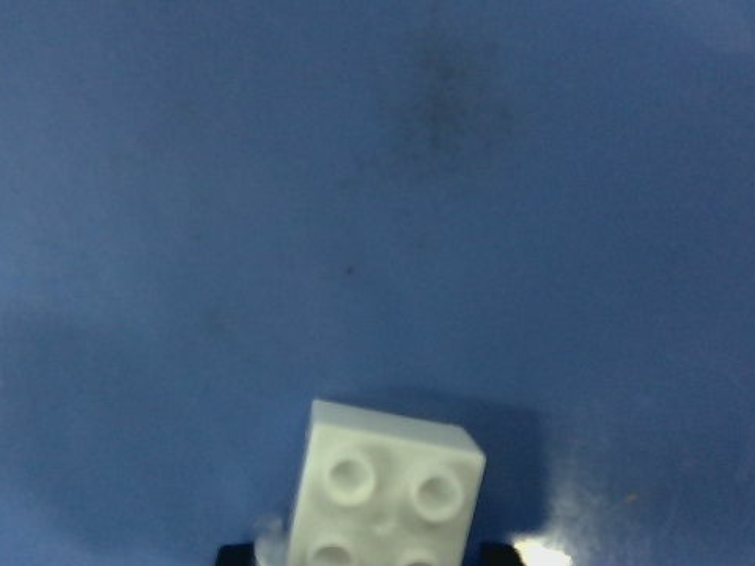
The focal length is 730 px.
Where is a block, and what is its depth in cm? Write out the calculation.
Pixel: (387, 486)
Edge pixels: (297, 493), (469, 525)
Span in the image = √((469 - 297)² + (525 - 493)²) = 175 px
True span ≈ 3.3 cm
Distance = focal length · true span / span in the image = 730 · 3.3 / 175 = 13.8 cm
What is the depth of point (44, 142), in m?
0.147
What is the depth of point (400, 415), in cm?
15.4
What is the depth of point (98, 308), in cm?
15.1
